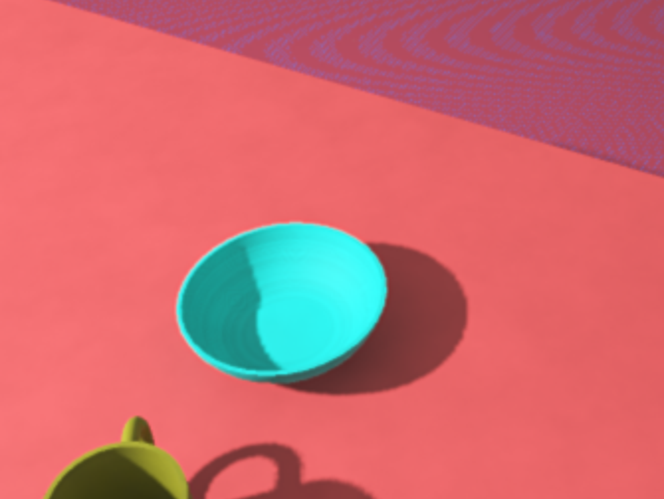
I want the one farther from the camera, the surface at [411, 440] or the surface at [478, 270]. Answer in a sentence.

The surface at [478, 270] is farther.

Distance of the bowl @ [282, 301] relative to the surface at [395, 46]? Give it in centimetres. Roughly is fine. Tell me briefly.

About 167 centimetres.

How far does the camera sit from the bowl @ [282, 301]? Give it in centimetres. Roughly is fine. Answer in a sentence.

I'd estimate 72 centimetres.

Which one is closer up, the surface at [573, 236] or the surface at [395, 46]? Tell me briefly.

Looks like the surface at [573, 236].

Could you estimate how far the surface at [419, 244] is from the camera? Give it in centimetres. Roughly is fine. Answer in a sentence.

It's roughly 75 centimetres from the lens.

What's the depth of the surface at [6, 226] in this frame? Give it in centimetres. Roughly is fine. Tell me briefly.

Estimated at 82 centimetres.

